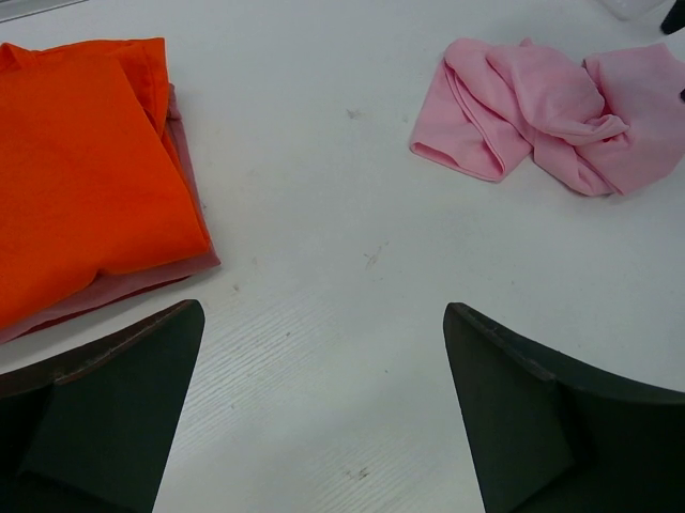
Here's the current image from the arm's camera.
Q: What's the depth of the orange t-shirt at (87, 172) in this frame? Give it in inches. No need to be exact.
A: It's roughly 12 in from the lens.
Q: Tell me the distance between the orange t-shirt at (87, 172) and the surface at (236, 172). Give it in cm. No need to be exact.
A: Around 14 cm, point to point.
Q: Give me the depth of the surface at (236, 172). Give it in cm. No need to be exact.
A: Estimated at 41 cm.
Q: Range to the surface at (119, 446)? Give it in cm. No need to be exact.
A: Around 9 cm.
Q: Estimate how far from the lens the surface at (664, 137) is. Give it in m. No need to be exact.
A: Looks like 0.42 m.
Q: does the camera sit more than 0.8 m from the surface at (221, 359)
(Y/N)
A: N.
